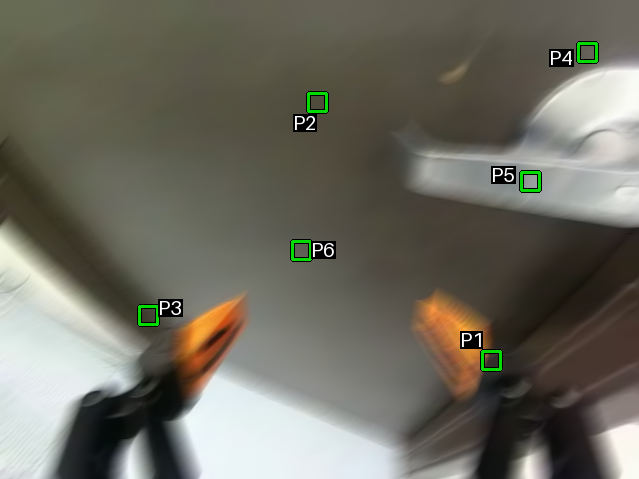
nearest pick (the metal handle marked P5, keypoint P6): the metal handle marked P5
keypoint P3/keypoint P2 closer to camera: keypoint P2
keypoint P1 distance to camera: 11.2 centimetres
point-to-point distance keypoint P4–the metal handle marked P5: 8.5 centimetres
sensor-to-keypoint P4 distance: 12.2 centimetres
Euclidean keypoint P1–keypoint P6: 23.8 centimetres
